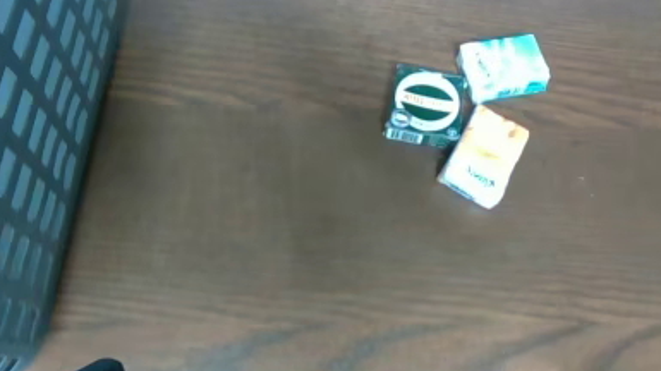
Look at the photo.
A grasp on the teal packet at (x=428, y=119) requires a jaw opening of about 6.4 cm.
